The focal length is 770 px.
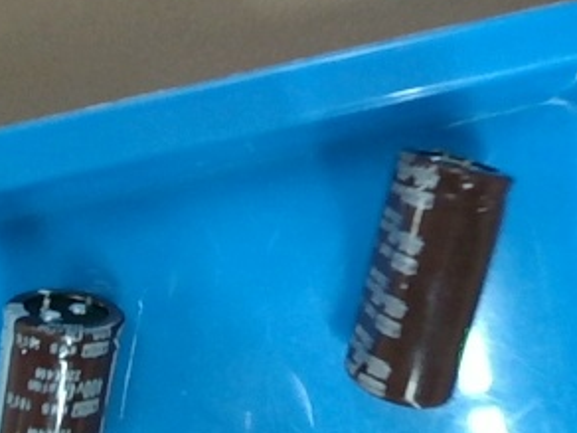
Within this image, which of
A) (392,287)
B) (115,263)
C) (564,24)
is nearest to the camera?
(564,24)

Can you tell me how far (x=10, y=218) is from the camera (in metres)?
0.211

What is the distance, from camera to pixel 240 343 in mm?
217

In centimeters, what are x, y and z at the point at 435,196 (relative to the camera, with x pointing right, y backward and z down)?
(3.5, -18.0, -0.5)

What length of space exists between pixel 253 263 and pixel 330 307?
0.081 ft

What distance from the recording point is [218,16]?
20.0 cm

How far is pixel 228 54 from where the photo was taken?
0.663 feet

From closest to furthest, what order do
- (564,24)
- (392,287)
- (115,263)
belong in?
(564,24) < (392,287) < (115,263)

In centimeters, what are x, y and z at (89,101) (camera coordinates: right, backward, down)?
(-5.3, -20.5, -3.1)

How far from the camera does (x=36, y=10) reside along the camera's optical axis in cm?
20.1

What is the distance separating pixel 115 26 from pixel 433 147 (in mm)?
90

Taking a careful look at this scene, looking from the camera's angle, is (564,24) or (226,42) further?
(226,42)

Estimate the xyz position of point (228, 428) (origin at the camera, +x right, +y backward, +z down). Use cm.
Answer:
(-1.7, -22.3, 6.1)

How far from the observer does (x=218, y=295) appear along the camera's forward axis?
0.703 ft

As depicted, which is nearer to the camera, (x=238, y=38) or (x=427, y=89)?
(x=427, y=89)

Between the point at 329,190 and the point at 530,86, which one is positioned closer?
the point at 530,86

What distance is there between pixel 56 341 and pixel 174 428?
0.052 metres

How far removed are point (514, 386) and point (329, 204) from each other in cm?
7.6

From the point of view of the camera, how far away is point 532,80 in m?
0.178

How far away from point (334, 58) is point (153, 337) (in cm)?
9.6

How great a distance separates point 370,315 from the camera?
0.194m

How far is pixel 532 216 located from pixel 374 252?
46mm

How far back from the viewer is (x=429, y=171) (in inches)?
7.09
